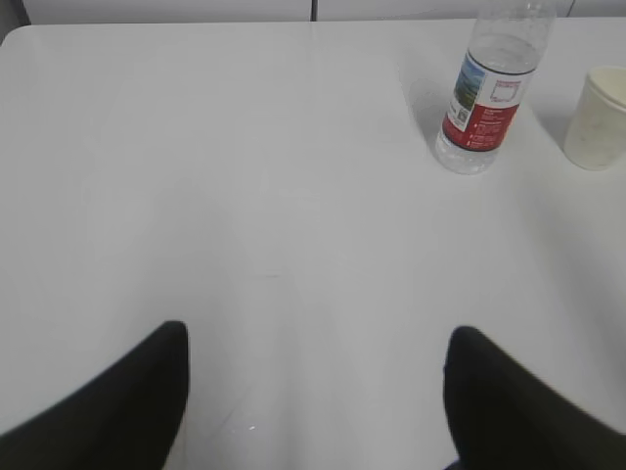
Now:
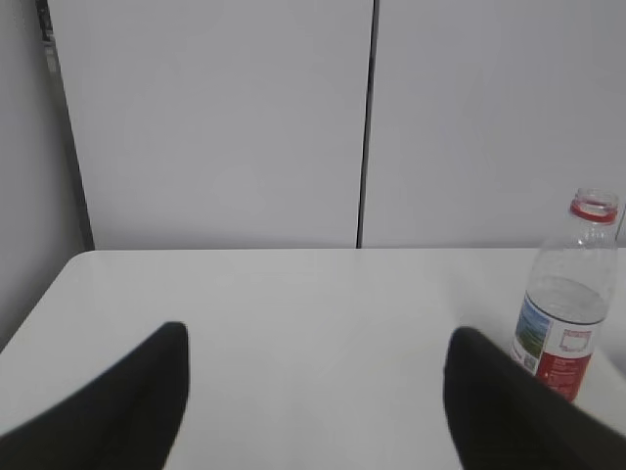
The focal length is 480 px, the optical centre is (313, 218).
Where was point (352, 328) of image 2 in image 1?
[305, 99]
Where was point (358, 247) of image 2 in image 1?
[313, 19]
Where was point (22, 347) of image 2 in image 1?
out of view
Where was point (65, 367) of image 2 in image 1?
[26, 140]
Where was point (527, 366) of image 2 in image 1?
[460, 120]
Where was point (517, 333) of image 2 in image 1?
[456, 90]
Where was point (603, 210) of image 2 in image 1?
out of view
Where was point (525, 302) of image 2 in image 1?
[466, 58]
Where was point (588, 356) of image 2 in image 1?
[515, 107]
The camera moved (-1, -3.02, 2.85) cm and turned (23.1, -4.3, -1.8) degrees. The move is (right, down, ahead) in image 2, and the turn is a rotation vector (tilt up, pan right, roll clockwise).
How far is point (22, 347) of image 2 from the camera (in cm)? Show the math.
Same point in image 1: out of view, so can't triangulate
Depth ≈ 50.4 cm
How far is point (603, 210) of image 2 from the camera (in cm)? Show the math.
Same point in image 1: out of view, so can't triangulate
Depth ≈ 35.9 cm
